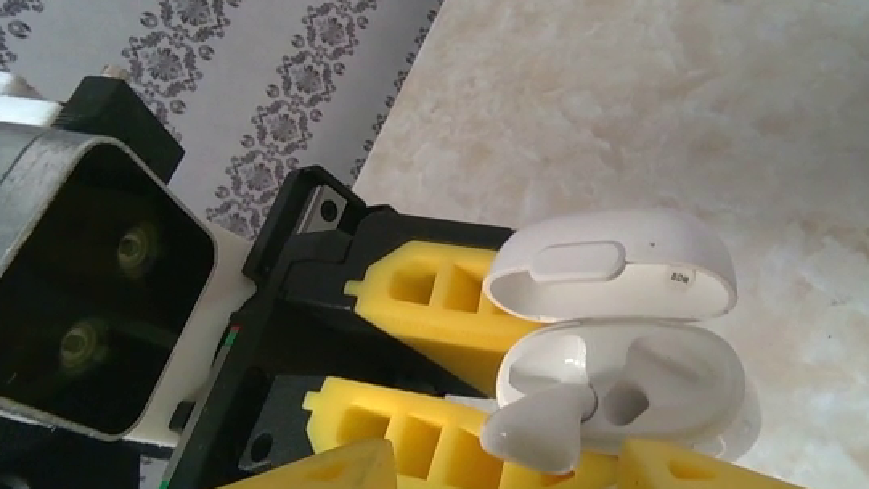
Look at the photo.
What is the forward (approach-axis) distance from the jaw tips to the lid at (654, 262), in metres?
0.017 m forward.

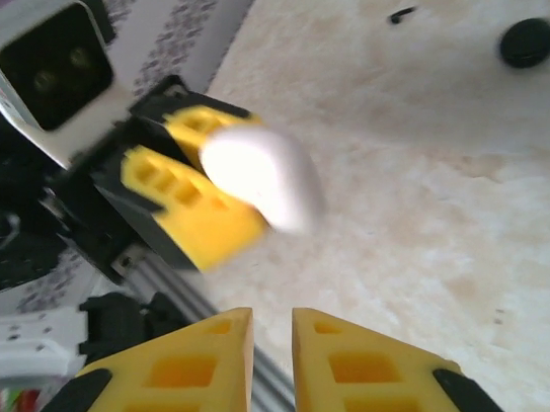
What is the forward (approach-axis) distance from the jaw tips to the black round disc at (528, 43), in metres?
0.318 m forward.

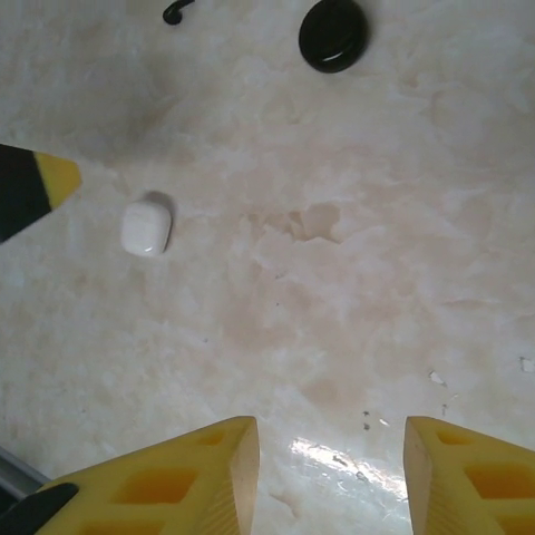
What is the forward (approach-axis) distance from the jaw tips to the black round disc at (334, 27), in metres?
0.259 m forward.

